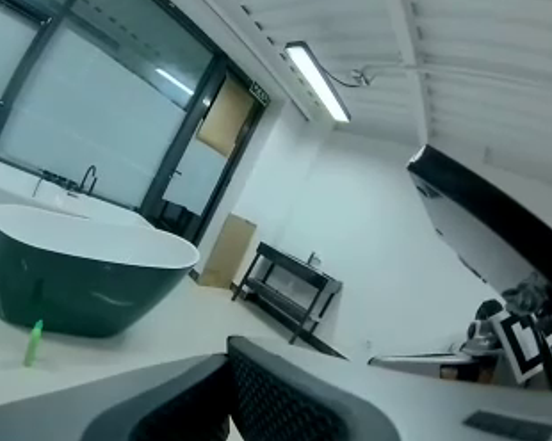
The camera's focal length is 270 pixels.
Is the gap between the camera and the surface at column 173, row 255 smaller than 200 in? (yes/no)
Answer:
yes
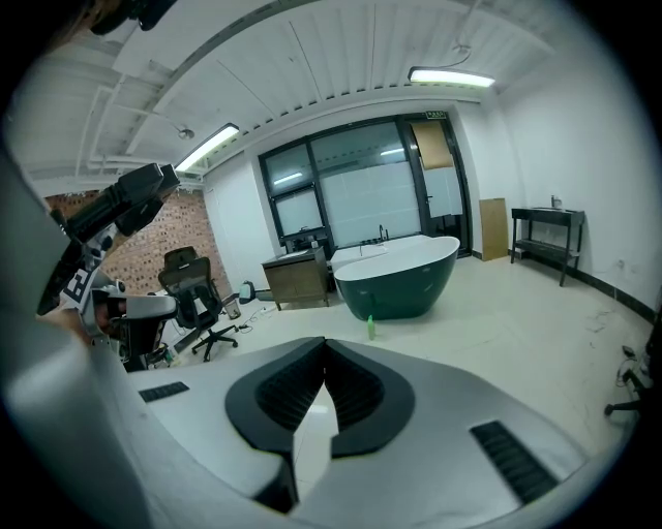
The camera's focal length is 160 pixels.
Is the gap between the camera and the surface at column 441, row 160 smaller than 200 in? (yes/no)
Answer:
yes
